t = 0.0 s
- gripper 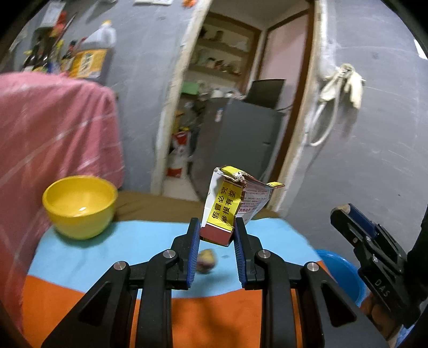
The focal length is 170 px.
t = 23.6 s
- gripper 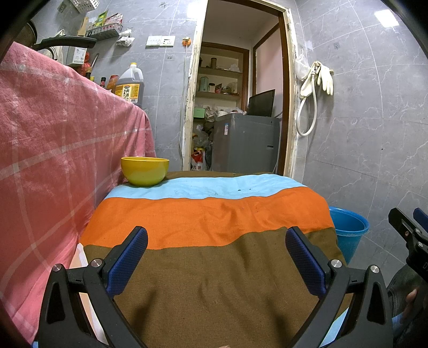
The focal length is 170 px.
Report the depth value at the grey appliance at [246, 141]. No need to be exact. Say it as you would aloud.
Fifty-three inches.
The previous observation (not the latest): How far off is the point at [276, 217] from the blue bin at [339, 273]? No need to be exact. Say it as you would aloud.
Fifteen inches.
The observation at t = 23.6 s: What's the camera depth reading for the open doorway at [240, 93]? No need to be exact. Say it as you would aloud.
Eighty-two inches.
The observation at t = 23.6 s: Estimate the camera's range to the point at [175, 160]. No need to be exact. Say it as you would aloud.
Thirty-five inches.
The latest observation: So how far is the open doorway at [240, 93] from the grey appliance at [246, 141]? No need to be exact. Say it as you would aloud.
Forty-six inches.
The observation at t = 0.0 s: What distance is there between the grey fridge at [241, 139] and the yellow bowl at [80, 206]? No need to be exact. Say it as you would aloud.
Forty-two inches.
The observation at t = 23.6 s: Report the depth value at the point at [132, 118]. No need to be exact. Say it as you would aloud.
Nineteen inches.
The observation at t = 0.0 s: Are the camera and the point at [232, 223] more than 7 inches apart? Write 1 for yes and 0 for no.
0
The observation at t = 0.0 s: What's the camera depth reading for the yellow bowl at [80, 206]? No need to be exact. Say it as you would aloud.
Nine inches.
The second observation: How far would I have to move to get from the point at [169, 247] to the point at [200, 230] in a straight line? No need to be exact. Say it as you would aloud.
Two inches.
